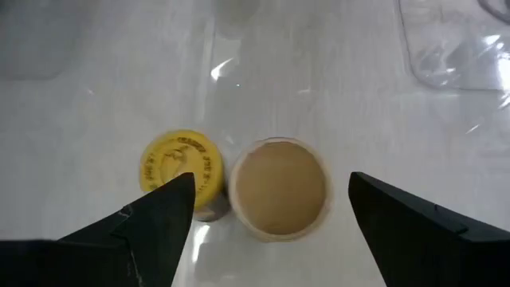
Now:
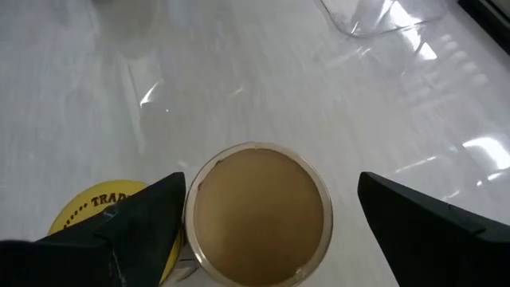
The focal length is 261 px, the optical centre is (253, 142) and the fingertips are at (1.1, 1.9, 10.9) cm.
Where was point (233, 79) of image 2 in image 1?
[300, 81]
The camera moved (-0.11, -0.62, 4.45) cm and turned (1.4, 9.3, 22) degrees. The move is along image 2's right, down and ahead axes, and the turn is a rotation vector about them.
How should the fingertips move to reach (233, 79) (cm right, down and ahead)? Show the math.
Match in image 1: (300, 81)
Lens distortion: small
With the camera's turn undone = (300, 81) rotated by (-1.4, -9.3, -22) degrees = (233, 83)
Shift in y = 83 - 79 = 4 px, too small to triangulate
Depth by eye ≈ 25.5 cm
Right of the camera = (x - centre x) * depth / focal length = (233 - 253) * 25.5 / 261 = -2.0 cm
Down from the camera = (y - centre y) * depth / focal length = (79 - 142) * 25.5 / 261 = -6.2 cm
From the fingertips = (right, down, depth) - fingertips = (-2.0, -6.2, 25.5) - (1.1, 1.9, 10.9) = (-3.1, -8.1, 14.6) cm
Would the fingertips close on that exact spot? no
